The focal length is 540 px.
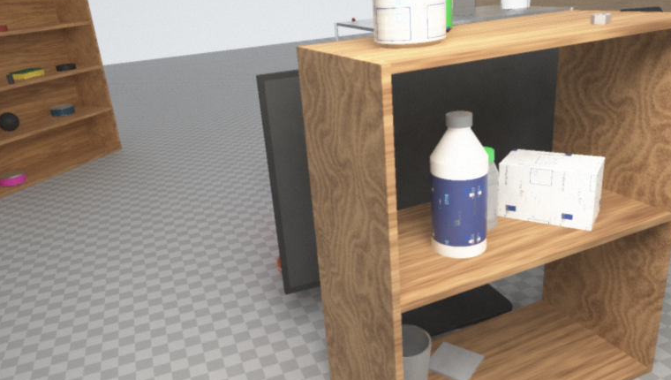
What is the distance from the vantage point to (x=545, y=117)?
971mm

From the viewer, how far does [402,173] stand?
2.979 feet

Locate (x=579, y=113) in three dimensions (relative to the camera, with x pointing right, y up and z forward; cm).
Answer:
(37.2, 11.7, 83.0)

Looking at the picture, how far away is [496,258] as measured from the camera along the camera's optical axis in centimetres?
65.2

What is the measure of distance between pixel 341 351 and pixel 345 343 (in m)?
0.032

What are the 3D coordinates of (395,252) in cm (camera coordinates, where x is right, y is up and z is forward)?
(6.0, -6.3, 55.1)

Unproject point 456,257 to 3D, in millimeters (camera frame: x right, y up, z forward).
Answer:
(146, -82, 661)

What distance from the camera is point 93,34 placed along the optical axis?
2.071m

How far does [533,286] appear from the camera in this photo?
1.061 meters

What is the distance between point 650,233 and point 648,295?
0.314 ft

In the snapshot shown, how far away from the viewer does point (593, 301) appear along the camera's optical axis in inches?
34.99

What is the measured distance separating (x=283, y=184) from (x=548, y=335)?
0.506m

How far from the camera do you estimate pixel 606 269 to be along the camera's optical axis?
849 millimetres

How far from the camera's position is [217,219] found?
58.52 inches

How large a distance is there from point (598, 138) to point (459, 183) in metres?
0.316

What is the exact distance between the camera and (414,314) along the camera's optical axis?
3.250 ft
